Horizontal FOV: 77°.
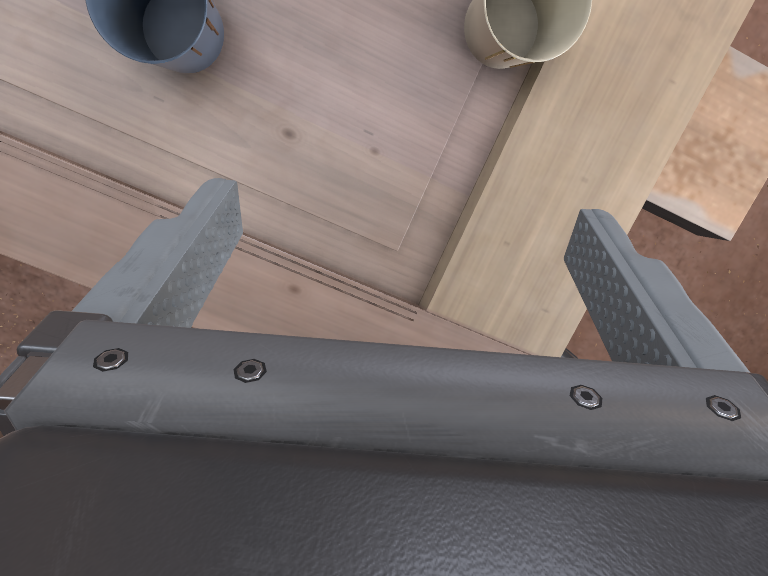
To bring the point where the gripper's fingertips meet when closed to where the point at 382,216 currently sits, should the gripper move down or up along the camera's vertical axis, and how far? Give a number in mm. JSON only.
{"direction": "up", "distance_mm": 51}

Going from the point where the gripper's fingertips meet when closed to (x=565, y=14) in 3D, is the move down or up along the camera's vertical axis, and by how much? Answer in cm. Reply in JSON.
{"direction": "up", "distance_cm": 21.7}

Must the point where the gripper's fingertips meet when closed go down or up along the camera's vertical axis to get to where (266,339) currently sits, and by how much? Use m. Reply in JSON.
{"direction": "down", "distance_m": 0.031}

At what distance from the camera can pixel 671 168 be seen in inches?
22.56

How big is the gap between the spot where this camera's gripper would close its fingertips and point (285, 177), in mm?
350

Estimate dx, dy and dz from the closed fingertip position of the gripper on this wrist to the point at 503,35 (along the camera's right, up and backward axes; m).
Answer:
(0.107, 0.220, -0.302)

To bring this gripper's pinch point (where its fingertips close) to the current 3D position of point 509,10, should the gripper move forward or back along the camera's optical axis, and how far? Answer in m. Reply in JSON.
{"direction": "forward", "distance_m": 0.297}

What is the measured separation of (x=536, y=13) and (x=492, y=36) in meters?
0.108

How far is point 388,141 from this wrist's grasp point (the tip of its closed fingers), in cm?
34.3

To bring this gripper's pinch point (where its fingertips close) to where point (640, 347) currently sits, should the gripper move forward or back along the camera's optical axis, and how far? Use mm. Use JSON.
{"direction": "back", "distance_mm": 49}

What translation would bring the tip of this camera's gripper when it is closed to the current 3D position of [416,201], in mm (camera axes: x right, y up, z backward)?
(26, 67, -335)

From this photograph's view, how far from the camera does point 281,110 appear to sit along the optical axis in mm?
470

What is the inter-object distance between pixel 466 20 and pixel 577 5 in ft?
0.319

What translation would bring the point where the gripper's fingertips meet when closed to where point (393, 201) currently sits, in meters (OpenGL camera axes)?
(0.002, 0.066, -0.334)

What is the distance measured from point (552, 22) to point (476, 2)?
0.081 meters

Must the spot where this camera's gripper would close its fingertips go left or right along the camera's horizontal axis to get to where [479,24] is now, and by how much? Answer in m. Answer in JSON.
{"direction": "right", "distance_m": 0.073}

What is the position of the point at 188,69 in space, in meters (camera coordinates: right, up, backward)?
(-0.176, 0.197, -0.435)

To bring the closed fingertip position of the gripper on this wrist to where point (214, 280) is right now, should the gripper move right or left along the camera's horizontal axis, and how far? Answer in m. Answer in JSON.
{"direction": "left", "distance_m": 0.057}

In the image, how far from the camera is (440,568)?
50 millimetres

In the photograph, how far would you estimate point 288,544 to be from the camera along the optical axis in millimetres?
51
